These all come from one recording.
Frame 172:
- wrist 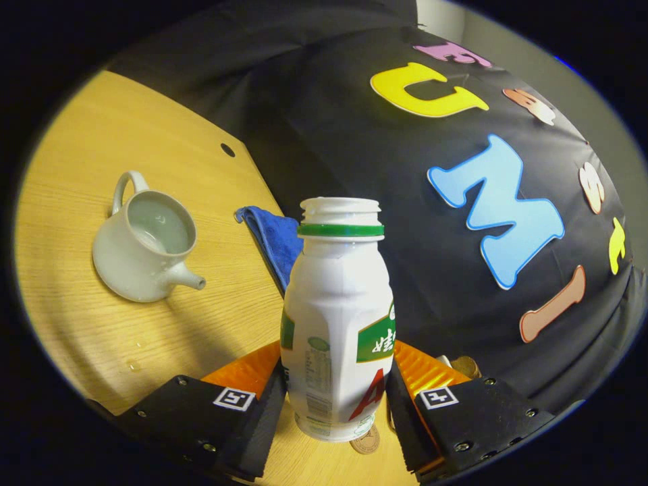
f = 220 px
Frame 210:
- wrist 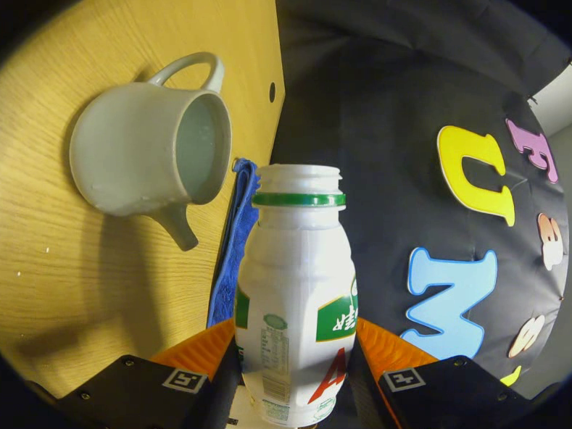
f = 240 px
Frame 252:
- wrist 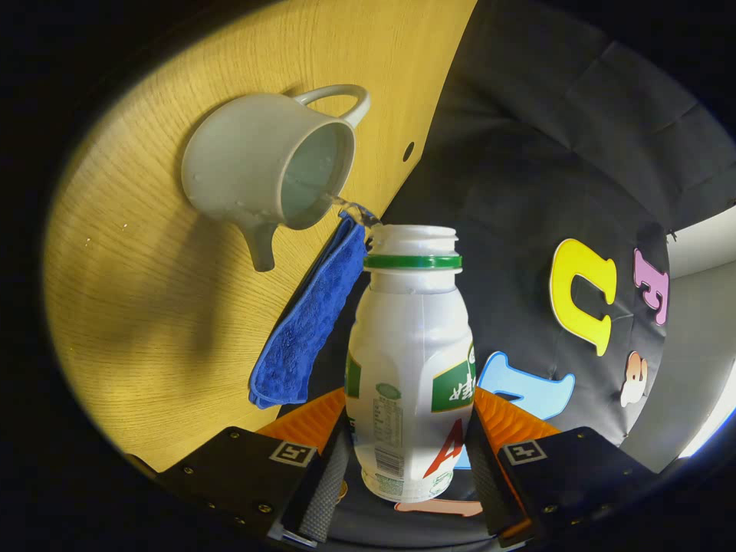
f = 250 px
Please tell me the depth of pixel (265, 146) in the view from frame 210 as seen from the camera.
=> Around 521 mm
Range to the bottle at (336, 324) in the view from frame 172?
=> Around 72 mm
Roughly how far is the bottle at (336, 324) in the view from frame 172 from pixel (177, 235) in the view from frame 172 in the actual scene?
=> Around 133 mm
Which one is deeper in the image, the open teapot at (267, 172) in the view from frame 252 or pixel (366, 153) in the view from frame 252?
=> Pixel (366, 153) in the view from frame 252
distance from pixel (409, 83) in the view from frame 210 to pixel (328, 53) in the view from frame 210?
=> Around 283 mm
